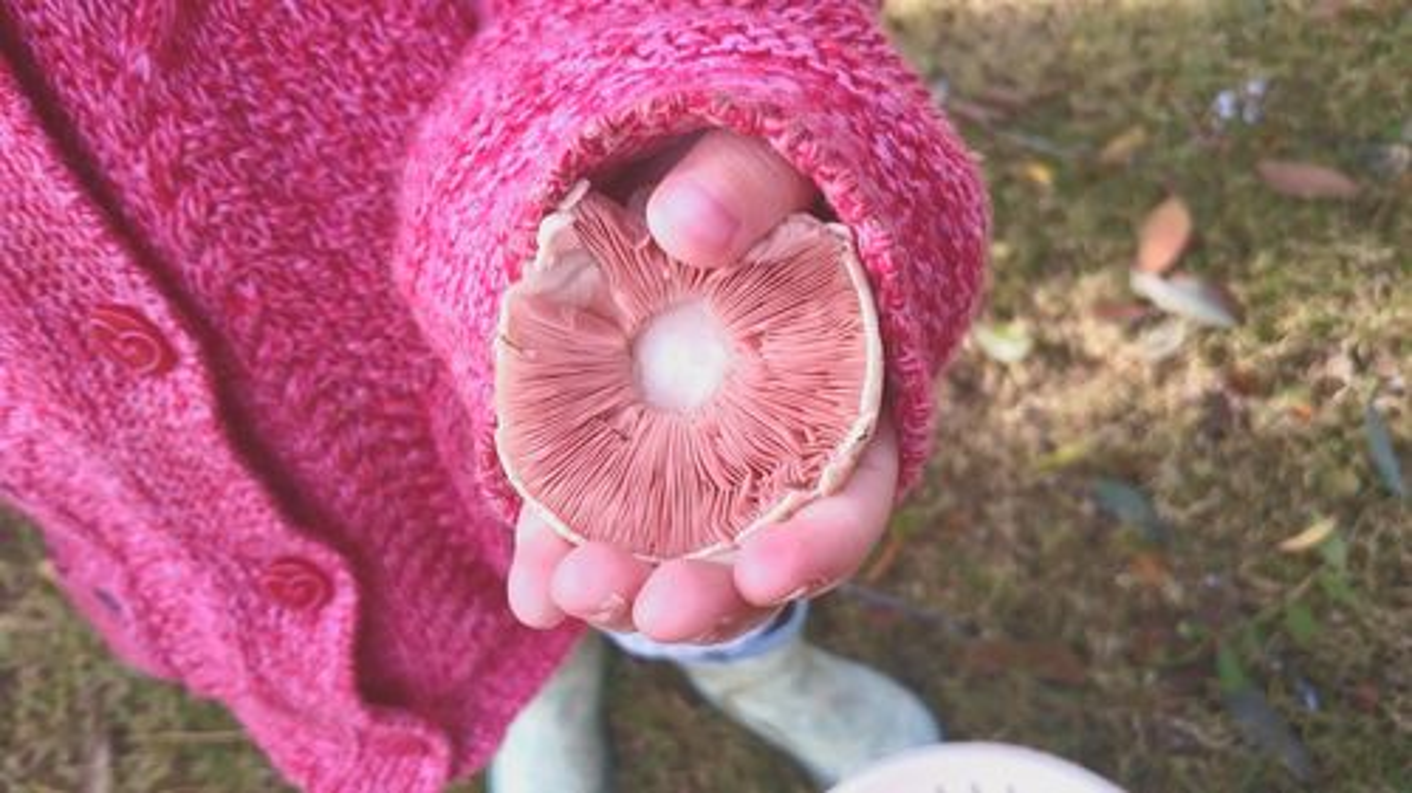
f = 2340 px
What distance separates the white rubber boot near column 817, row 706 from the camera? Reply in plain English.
The estimated depth of the white rubber boot near column 817, row 706 from the camera is 1.125 m.
